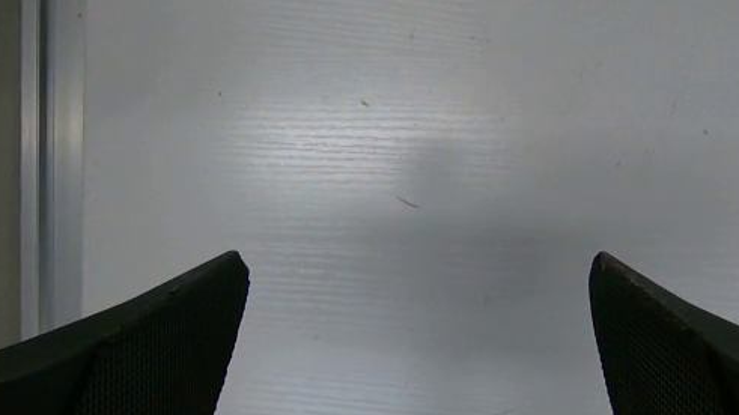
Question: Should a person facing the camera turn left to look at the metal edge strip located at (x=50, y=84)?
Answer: No.

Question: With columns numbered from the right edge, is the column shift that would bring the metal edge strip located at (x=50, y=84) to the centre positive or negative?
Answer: Negative.

